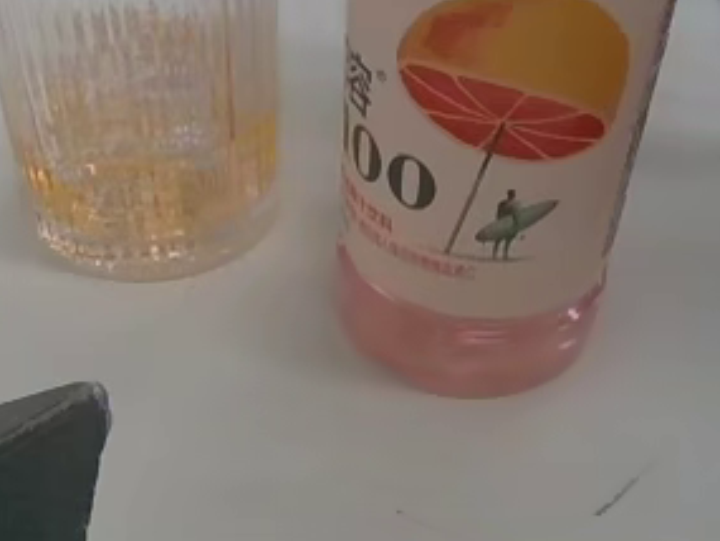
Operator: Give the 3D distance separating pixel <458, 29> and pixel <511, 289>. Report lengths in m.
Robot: I get 0.059 meters.
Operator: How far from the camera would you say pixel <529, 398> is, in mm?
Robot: It's about 231 millimeters away.
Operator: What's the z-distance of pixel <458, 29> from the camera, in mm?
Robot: The depth is 175 millimeters.
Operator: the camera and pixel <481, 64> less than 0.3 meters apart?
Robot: yes
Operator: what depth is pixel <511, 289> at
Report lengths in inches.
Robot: Looks like 8.2 inches.
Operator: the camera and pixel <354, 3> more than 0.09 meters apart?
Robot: yes
